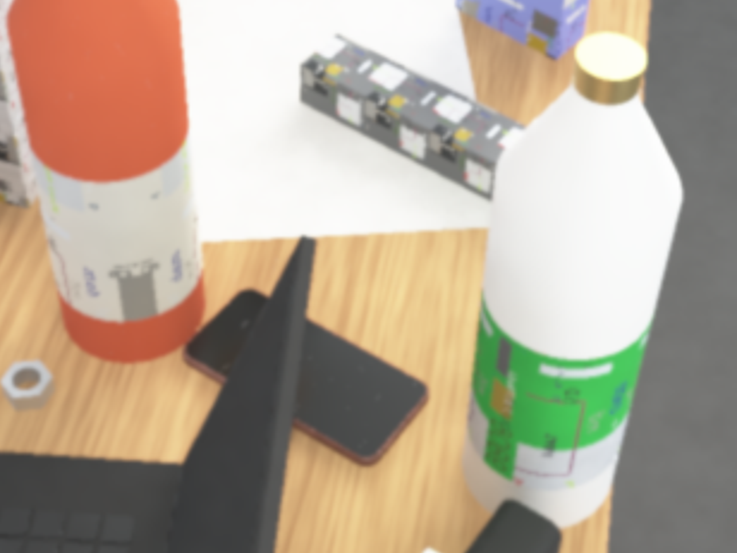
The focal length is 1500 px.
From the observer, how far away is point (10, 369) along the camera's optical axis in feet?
2.952

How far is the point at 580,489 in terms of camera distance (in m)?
0.825

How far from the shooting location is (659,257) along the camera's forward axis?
2.299ft

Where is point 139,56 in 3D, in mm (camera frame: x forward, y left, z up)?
(753, 114, 110)

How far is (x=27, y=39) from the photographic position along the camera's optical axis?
0.752m

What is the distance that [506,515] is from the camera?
2.642 feet

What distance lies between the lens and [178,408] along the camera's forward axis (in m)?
0.901

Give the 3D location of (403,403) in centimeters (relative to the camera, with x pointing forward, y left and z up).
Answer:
(89.6, -2.1, -7.5)

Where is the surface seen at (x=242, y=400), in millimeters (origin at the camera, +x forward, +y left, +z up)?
(727, 60, -59)

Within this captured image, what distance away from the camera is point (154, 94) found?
30.56 inches

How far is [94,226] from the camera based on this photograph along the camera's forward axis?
83.1 cm

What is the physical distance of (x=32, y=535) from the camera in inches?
32.58
